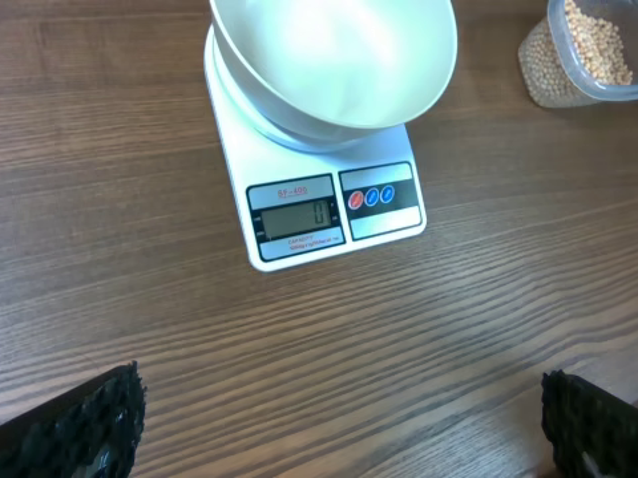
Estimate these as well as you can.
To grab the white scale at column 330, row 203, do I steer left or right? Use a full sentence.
To center on the white scale at column 330, row 203, the arm must translate left.
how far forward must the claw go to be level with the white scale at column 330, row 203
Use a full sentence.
Along where the gripper points, the separation between its tips and the white scale at column 330, row 203 is 23.6 cm.
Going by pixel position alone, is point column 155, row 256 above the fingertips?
Yes.
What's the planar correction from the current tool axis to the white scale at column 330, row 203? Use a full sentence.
The sideways and vertical offset from the gripper's axis to the white scale at column 330, row 203 is 1.7 cm left and 4.8 cm down.
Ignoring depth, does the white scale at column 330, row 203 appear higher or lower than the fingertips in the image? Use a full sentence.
The white scale at column 330, row 203 is higher in the image.
